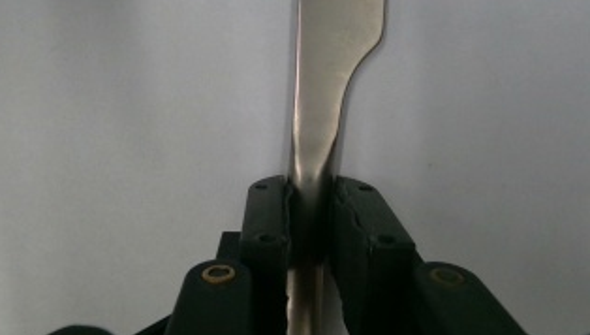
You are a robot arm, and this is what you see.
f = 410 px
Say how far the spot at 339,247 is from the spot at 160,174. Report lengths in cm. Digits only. 6.1
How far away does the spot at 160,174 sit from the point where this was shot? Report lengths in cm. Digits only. 12.2
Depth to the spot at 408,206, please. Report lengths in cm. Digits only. 12.6
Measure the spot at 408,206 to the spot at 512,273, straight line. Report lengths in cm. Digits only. 3.8
